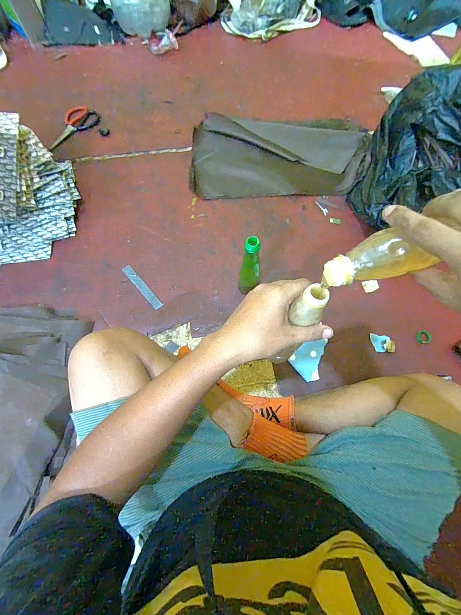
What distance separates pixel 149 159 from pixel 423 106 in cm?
84.3

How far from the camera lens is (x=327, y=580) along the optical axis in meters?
0.208

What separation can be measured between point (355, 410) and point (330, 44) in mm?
1769

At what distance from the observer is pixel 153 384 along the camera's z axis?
0.300 meters

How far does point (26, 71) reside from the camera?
1.203 m

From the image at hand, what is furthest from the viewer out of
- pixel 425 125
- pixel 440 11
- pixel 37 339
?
pixel 440 11

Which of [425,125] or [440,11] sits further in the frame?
[440,11]

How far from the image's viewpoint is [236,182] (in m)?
0.864

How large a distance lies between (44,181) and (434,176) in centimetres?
109.5

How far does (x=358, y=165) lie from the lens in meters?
0.864

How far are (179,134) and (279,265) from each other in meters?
0.669

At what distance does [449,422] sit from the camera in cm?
43.5

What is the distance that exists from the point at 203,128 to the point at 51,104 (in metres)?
0.726

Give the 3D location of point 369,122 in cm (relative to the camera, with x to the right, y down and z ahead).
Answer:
(51.8, -69.0, 97.5)

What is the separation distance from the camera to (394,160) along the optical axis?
2.559 feet

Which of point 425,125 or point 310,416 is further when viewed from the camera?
point 425,125

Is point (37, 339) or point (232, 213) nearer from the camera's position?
point (37, 339)

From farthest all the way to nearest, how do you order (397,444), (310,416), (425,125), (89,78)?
(89,78) > (425,125) > (310,416) > (397,444)

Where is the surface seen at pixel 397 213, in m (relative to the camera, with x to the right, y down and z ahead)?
(0.147, -0.083, 0.230)

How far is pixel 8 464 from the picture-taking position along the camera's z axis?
0.532m

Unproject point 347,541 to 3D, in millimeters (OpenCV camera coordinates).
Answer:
(110, 220, 246)

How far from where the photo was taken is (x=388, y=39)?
135.9cm

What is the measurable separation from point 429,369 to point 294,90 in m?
1.226
